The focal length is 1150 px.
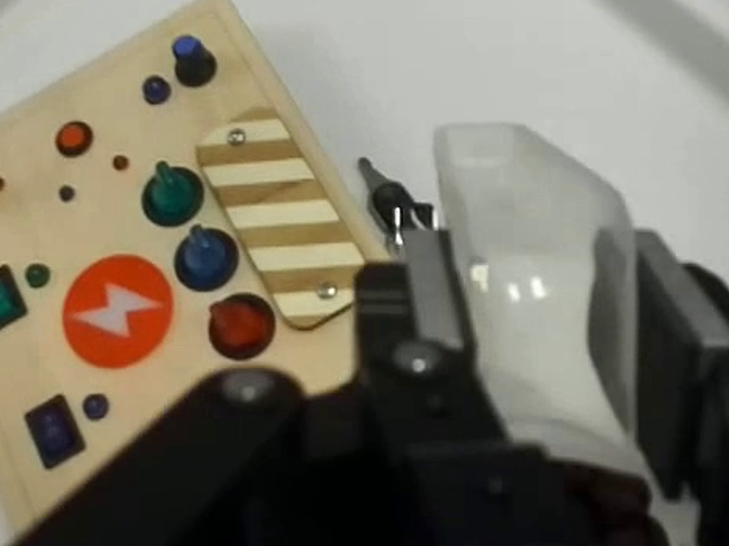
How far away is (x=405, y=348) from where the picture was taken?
0.435 ft

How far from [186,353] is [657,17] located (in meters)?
0.213

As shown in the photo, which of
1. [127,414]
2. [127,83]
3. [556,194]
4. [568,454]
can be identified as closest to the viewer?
[568,454]

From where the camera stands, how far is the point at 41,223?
0.410 m

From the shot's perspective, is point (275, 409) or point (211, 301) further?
point (211, 301)

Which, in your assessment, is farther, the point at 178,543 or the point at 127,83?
the point at 127,83

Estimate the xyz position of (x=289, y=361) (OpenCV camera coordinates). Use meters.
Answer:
(-0.025, 0.028, 0.378)

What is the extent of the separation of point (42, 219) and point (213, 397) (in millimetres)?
311

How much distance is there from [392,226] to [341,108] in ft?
0.191

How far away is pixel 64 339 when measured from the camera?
392 mm

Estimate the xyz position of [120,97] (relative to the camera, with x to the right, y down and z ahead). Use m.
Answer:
(-0.092, -0.066, 0.422)

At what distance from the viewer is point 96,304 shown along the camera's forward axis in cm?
39.3

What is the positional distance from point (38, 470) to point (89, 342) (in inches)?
1.76

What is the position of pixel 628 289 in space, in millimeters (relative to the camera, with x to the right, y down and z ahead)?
(37, 2, 165)

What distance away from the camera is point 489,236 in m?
0.172

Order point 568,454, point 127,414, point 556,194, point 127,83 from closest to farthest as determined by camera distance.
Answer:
point 568,454 → point 556,194 → point 127,414 → point 127,83

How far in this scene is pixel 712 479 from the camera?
140mm

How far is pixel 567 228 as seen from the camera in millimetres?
174

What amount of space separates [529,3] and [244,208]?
14.5 cm

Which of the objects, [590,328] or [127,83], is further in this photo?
[127,83]

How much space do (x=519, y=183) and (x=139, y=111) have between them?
0.871ft

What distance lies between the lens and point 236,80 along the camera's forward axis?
0.417 m

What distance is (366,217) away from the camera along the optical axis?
0.389 meters
